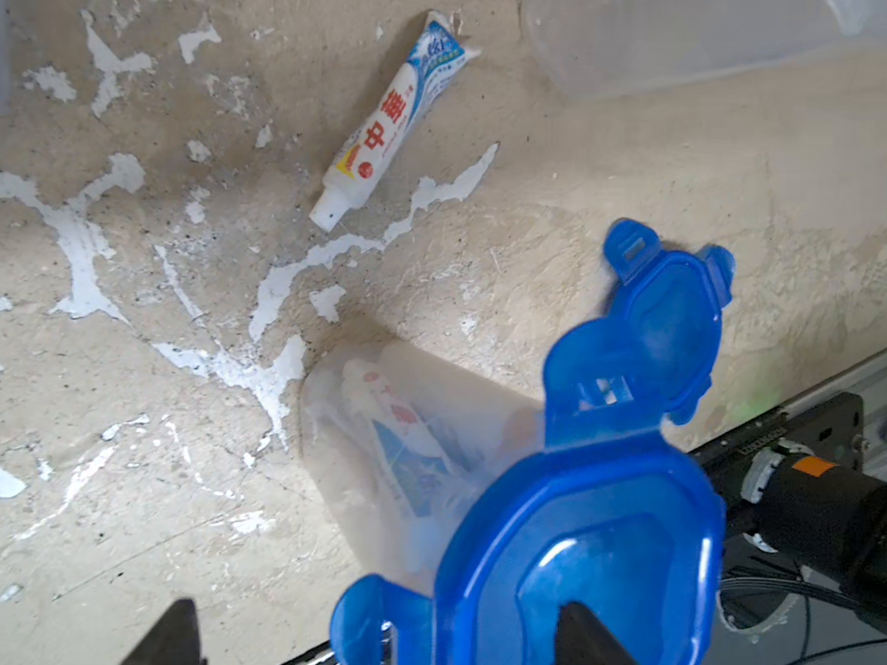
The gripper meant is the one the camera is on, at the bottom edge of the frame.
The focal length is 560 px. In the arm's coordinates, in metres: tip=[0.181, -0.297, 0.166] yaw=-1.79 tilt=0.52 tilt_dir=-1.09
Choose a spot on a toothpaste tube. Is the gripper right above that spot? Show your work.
Toothpaste tube: at (434, 62)
Spot straight below the gripper: (231, 396)
Error right in the picture: about 0.086 m
Error up in the picture: about 0.130 m
Picture right, in the arm's axes = (cos(yaw), sin(yaw)) = (cos(-1.79), sin(-1.79)) = (-0.217, -0.976)
Picture up, in the arm's axes = (-sin(yaw), cos(yaw)) = (0.976, -0.217)
Move = error right * picture right + error up * picture up = 0.086 * (-0.217, -0.976) + 0.130 * (0.976, -0.217) = (0.108, -0.112) m
Target = tip + move = (0.181, -0.297) + (0.108, -0.112) = (0.289, -0.409) m
Length of the move = sqrt(0.108^2 + (-0.112)^2) = 0.156 m
Lined up (within 0.02 m)? 0.156 >= 0.02, so no
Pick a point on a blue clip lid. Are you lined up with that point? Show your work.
Blue clip lid: at (600, 525)
Spot straight below the gripper: (231, 396)
Error right in the picture: about 0.057 m
Error up in the picture: about 0.003 m
Picture right, in the arm's axes = (cos(yaw), sin(yaw)) = (cos(-1.79), sin(-1.79)) = (-0.217, -0.976)
Picture up, in the arm's axes = (-sin(yaw), cos(yaw)) = (0.976, -0.217)
Move = error right * picture right + error up * picture up = 0.057 * (-0.217, -0.976) + 0.003 * (0.976, -0.217) = (-0.009, -0.056) m
Target = tip + move = (0.181, -0.297) + (-0.009, -0.056) = (0.172, -0.353) m
Length of the move = sqrt((-0.009)^2 + (-0.056)^2) = 0.057 m
Lined up (within 0.02 m)? 0.057 >= 0.02, so no
